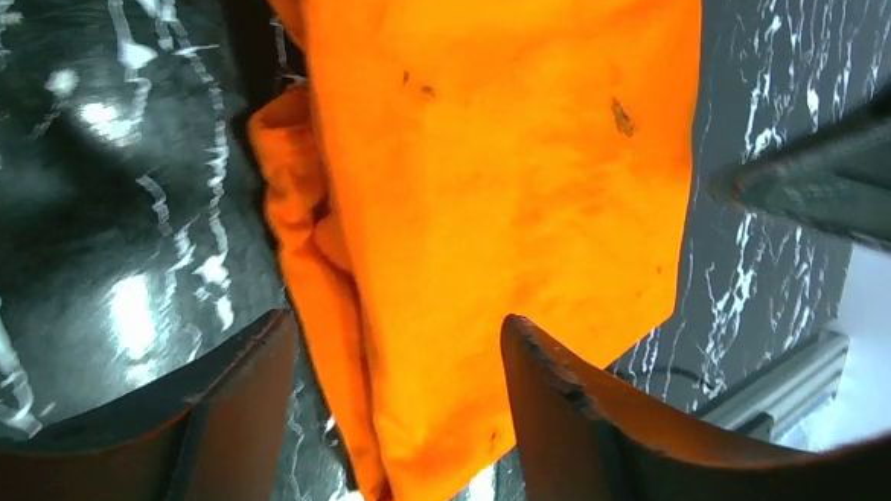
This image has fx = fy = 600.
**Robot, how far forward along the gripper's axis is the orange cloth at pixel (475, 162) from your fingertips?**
about 8.4 cm

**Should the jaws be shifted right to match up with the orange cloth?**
yes

